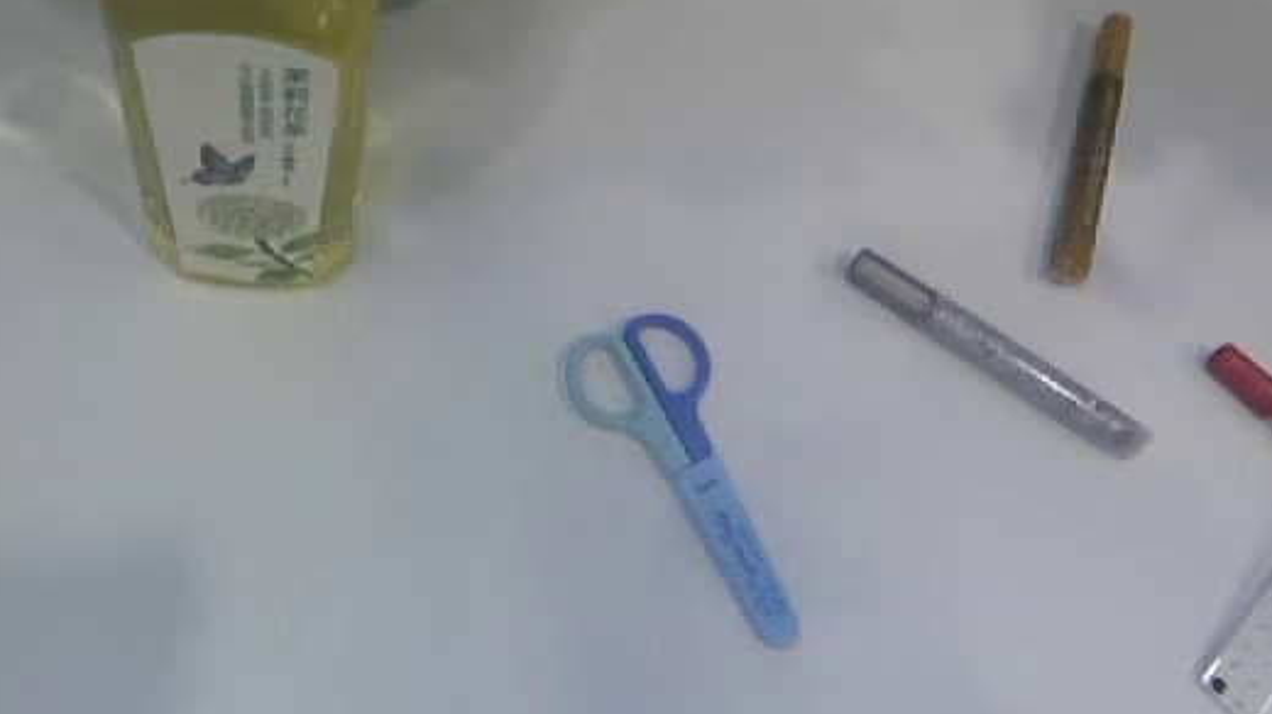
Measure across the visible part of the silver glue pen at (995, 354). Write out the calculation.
Real span ≈ 12.7 cm
Endpoints: (855, 261), (1138, 449)
Span in the image = √((1138 - 855)² + (449 - 261)²) = 340 px
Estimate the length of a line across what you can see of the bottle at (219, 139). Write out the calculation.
Real span ≈ 5.6 cm
Endpoints: (130, 139), (360, 139)
Span in the image = 360 - 130 = 230 px
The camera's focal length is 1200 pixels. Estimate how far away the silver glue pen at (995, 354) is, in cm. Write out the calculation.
Distance from the camera = focal length × real span / span in the image = 1200 × 12.7 / 340 = 44.8 cm
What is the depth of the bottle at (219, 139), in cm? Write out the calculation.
Distance from the camera = focal length × real span / span in the image = 1200 × 5.6 / 230 = 29.2 cm
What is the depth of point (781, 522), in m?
0.410
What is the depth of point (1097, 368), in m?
0.464
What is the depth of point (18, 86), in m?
0.373
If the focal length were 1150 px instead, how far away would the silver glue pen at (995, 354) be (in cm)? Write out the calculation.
Distance from the camera = focal length × real span / span in the image = 1150 × 12.7 / 340 = 43.0 cm
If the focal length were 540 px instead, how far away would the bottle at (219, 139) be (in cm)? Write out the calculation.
Distance from the camera = focal length × real span / span in the image = 540 × 5.6 / 230 = 13.1 cm
